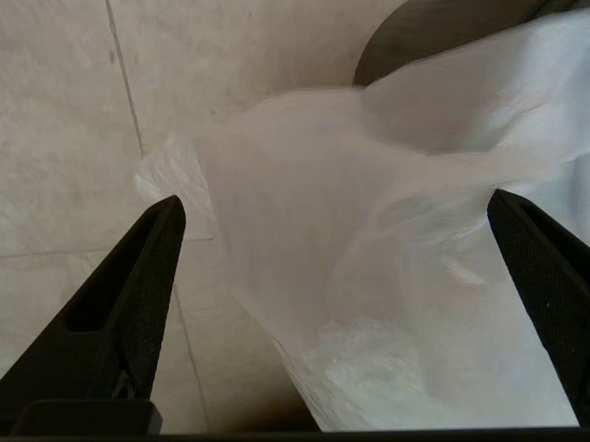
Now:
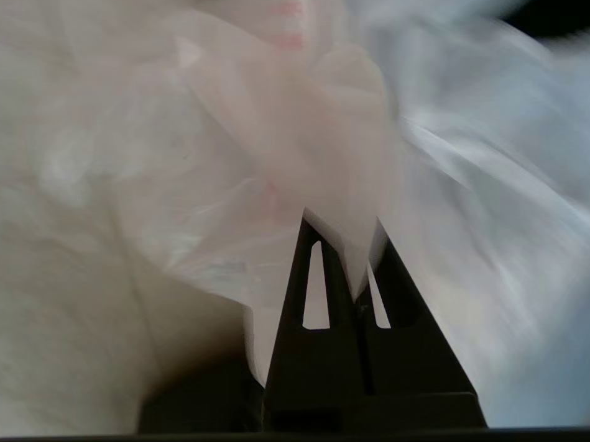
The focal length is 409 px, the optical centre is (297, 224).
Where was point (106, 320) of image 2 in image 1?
[160, 382]
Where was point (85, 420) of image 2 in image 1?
out of view
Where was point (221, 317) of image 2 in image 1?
[274, 383]
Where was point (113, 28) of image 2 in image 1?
[187, 108]
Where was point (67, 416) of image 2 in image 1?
out of view
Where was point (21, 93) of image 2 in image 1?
[95, 169]
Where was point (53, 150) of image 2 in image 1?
[121, 222]
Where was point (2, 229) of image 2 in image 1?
[68, 294]
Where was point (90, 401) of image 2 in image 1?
out of view
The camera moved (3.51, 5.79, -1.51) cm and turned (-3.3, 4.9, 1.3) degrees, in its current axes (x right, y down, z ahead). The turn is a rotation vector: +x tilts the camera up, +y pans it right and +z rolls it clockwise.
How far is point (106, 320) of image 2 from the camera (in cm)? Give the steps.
Match in image 1: (160, 382)
Lens distortion: small
Without the rotation = (160, 382) rotated by (3.3, -4.9, -1.3) degrees = (127, 364)
Disparity in y = 364 - 320 = 44 px
Pixels from centre = 364 - 224 = 140 px
Depth = (focal length · move down - pixels from centre · move ahead) / disparity = (409 · 5.79 - 140 · (-1.51)) / 44 = (2368.11 - (-211.4)) / 44 = 2579.51 / 44 = 58.6 cm
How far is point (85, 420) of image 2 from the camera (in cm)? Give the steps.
Match in image 1: out of view, so can't triangulate
Depth by eye ≈ 68.6 cm
